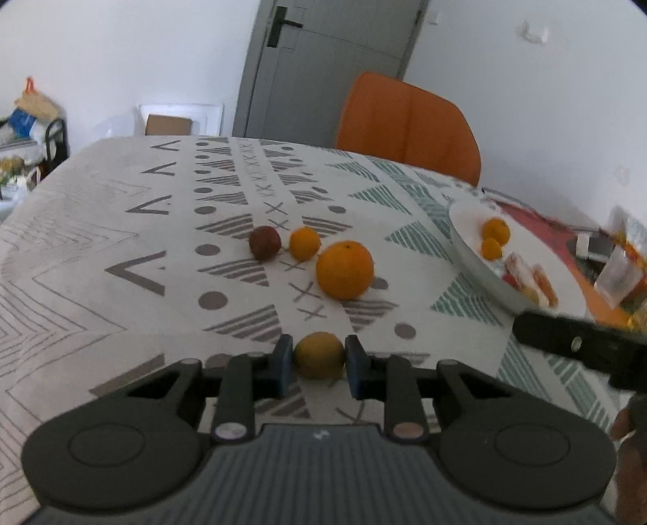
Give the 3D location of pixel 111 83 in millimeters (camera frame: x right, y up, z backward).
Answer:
(-1073, 924, -1049)

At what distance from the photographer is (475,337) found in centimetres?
21.5

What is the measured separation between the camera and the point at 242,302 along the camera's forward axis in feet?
0.609

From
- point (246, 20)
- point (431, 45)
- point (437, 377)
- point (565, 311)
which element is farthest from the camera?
point (431, 45)

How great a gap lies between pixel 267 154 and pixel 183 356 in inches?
12.34

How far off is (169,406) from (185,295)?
12.1 cm

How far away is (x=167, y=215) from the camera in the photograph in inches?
8.99

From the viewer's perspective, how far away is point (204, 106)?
1316 millimetres

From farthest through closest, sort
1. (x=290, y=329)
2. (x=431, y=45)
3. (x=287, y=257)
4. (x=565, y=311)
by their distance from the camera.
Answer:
(x=431, y=45), (x=565, y=311), (x=287, y=257), (x=290, y=329)

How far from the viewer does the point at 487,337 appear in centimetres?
21.7

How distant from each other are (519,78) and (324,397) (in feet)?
4.108

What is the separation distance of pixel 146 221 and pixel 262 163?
0.179 meters

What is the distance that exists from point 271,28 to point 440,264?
1494 mm

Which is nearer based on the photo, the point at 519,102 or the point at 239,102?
the point at 519,102

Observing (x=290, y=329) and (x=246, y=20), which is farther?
(x=246, y=20)

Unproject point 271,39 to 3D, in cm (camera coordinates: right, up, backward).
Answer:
(-25.3, 110.9, -118.9)

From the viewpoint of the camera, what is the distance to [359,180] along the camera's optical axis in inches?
15.24

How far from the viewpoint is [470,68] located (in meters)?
1.030

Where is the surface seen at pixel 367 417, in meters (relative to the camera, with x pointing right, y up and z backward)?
(0.024, -0.083, -0.146)

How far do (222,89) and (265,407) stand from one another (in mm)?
1584

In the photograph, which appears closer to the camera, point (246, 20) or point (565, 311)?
point (565, 311)

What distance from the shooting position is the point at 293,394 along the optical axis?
146 mm

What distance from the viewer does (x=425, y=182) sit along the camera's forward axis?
0.472 meters
